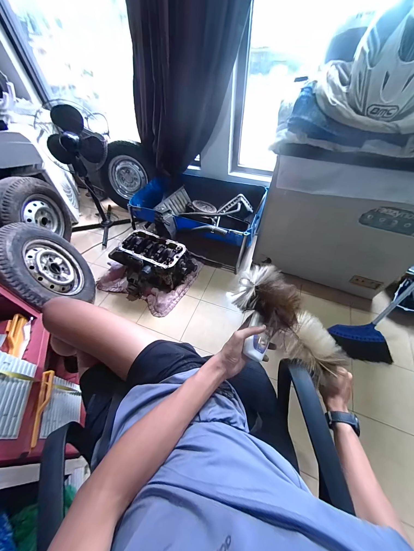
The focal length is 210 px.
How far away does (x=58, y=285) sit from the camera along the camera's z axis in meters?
1.200

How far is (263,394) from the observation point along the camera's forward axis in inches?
22.85

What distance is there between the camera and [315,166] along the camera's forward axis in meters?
0.897

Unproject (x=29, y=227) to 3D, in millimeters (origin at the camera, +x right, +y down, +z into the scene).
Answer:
(-999, -272, 1154)

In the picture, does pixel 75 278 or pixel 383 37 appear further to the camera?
pixel 75 278

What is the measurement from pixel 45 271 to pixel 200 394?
120.1 centimetres

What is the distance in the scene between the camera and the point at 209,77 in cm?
125.5

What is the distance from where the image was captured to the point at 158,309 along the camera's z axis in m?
1.353

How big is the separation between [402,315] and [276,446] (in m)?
1.276

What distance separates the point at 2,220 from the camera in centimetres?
130.7

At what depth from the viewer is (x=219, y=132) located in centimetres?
153.4

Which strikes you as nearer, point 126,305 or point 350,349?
point 350,349

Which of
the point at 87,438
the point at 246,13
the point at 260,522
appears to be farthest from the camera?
the point at 246,13

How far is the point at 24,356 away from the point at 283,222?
151.6 cm

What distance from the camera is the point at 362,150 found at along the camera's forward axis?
745mm

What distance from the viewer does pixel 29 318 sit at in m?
0.868

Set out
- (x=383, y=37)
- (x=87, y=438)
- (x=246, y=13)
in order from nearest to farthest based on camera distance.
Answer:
(x=87, y=438) → (x=383, y=37) → (x=246, y=13)

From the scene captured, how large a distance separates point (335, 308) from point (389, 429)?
25.99 inches

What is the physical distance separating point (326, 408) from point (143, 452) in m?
0.441

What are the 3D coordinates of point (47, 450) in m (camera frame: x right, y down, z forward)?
(-0.343, 0.377, 0.441)

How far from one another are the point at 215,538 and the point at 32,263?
133.3cm

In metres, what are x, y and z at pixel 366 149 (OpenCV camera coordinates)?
(0.574, -0.454, 0.737)
